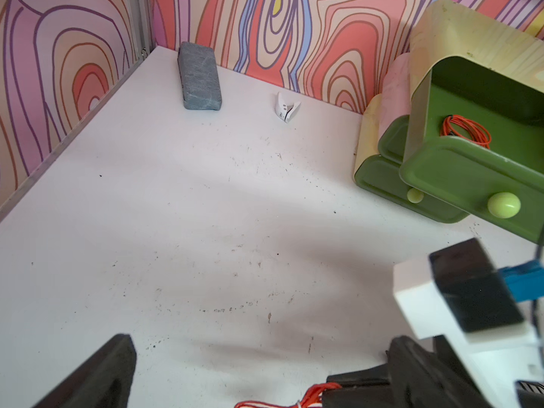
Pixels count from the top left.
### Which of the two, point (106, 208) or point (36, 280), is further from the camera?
The farther one is point (106, 208).

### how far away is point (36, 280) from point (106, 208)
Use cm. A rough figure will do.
Straight line: 10 cm.

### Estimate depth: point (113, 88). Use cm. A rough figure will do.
51 cm.

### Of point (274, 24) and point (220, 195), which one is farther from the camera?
Point (274, 24) is more distant.

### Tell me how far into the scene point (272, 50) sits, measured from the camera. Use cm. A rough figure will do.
It's roughly 56 cm from the lens.

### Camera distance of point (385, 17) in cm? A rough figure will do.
About 49 cm from the camera.

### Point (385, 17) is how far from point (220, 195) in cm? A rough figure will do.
Roughly 45 cm in a straight line.

